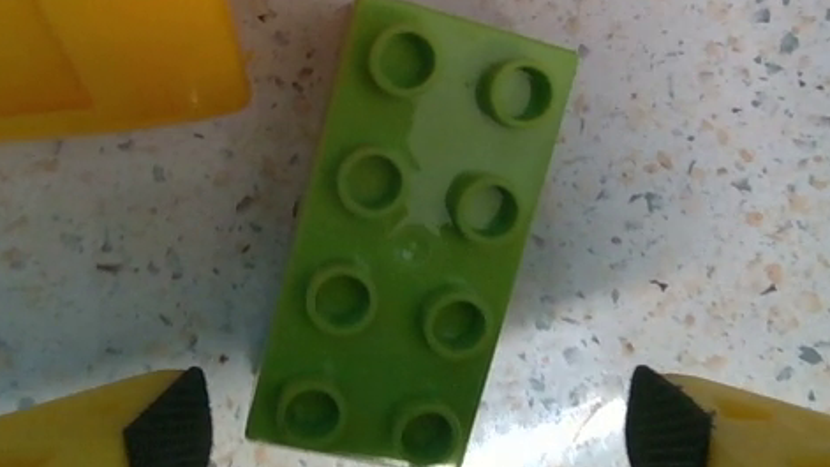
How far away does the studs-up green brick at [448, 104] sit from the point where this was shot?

about 3.6 in

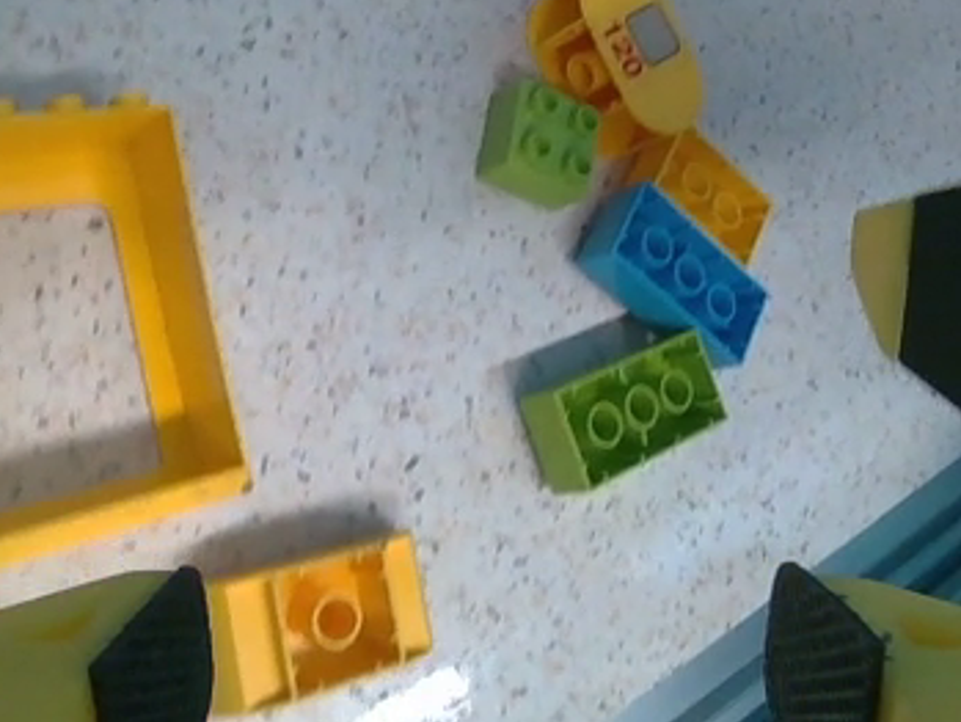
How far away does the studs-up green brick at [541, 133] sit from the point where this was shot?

about 13.2 in

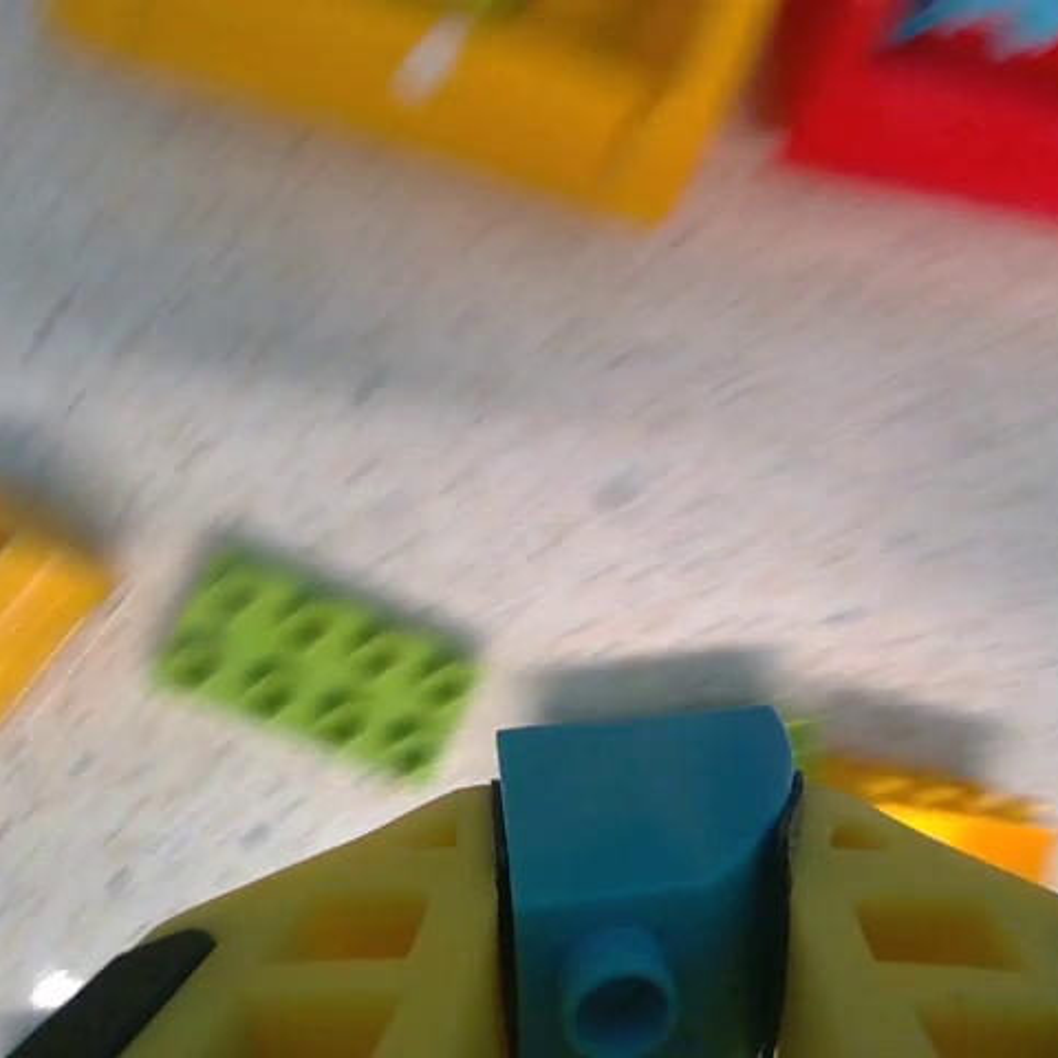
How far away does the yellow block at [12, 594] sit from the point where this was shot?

about 5.8 in

